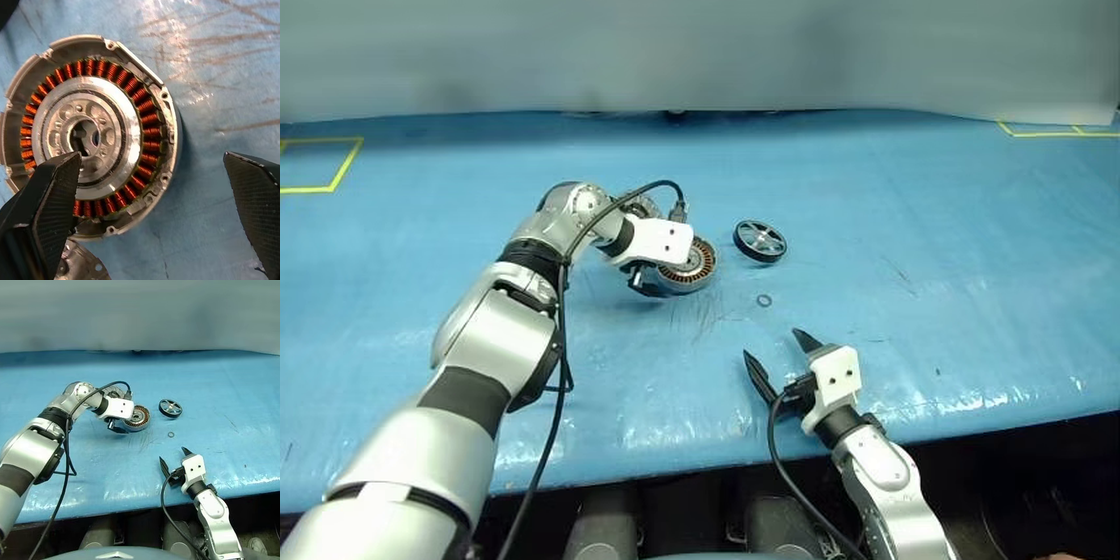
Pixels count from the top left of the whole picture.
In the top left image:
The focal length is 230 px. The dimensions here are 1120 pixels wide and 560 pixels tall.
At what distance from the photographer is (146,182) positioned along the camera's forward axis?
10.8 centimetres

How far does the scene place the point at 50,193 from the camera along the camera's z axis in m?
0.068

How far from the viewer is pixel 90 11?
148mm

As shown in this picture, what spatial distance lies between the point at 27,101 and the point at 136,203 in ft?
0.271

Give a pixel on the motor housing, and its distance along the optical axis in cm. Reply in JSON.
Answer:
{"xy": [92, 137], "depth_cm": 11.5}

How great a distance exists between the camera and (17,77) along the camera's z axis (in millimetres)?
119

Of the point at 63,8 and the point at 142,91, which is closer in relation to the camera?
the point at 142,91

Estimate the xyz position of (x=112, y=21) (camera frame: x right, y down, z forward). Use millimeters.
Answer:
(-17, -75, 143)

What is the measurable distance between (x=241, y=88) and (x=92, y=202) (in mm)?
95

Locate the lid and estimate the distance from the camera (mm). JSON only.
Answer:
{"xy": [77, 265], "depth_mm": 100}

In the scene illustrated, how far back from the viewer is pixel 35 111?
122mm

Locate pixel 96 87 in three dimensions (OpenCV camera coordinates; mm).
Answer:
(-21, -25, 110)

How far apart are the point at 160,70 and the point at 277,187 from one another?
0.289ft

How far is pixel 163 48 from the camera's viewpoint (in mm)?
132

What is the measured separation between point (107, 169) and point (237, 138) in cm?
6.7

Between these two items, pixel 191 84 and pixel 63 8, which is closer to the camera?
pixel 191 84

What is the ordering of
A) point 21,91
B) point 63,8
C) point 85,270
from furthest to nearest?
point 63,8
point 21,91
point 85,270

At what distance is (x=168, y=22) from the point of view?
132 millimetres

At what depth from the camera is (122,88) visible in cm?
10.8
